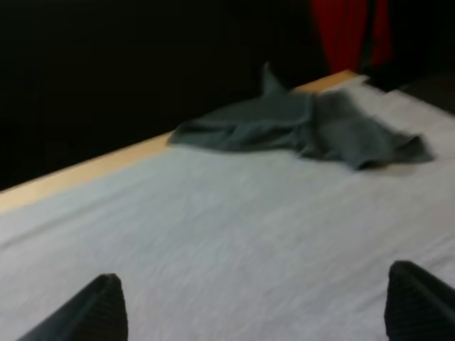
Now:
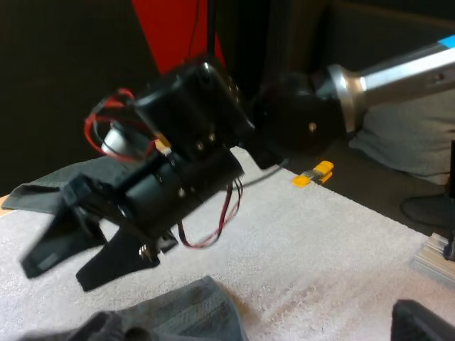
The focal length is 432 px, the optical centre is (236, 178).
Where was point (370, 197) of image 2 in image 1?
out of view
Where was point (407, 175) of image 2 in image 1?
out of view
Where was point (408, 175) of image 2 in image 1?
out of view
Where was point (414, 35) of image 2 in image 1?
out of view
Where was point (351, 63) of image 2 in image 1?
out of view
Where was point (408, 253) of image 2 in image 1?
out of view
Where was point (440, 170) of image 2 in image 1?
out of view
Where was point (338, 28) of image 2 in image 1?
out of view
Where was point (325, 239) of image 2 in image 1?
out of view
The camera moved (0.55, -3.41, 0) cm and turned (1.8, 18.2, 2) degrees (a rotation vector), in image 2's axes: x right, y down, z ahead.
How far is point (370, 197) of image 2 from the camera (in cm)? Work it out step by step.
In image 1: out of view, so can't triangulate
Depth by eye ~ 97.7 cm
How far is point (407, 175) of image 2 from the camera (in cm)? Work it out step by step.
In image 1: out of view, so can't triangulate
Depth by eye ~ 106.3 cm
